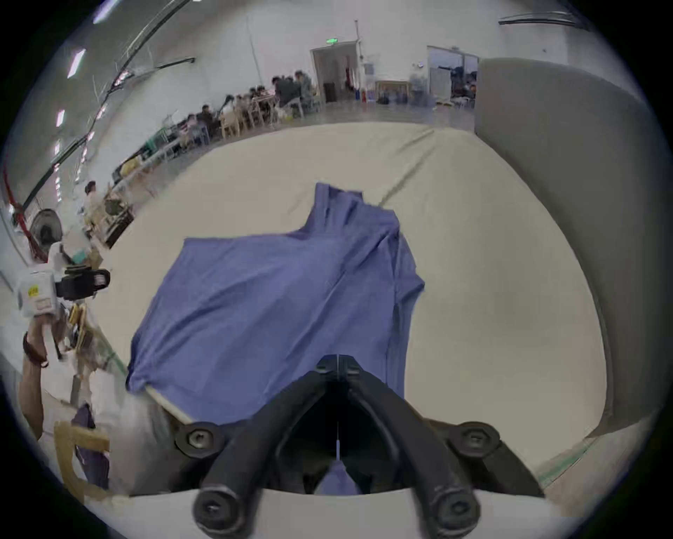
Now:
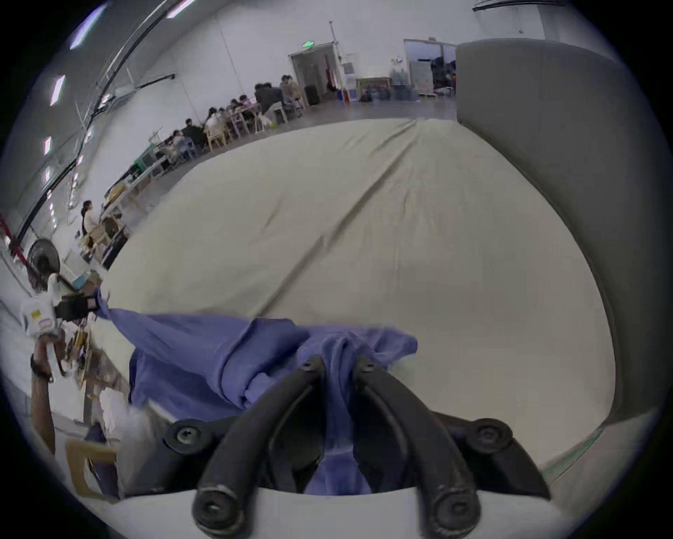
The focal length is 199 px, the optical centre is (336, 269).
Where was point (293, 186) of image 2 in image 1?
[312, 179]
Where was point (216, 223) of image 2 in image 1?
[230, 209]
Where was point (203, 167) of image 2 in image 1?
[216, 153]
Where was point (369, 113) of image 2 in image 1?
[385, 116]
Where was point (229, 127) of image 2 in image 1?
[244, 116]
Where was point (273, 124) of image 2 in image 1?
[288, 118]
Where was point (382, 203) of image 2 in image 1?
[400, 205]
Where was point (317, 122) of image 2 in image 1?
[333, 120]
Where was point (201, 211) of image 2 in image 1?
[214, 196]
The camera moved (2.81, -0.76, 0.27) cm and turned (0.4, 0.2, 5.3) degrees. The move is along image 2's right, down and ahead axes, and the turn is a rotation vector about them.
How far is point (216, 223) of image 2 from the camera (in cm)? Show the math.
In image 1: (230, 209)
Lens distortion: too large to triangulate
Depth by eye: about 53.0 cm
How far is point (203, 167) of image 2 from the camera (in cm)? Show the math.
In image 1: (216, 153)
Lens distortion: too large to triangulate
Depth by eye: about 113.0 cm
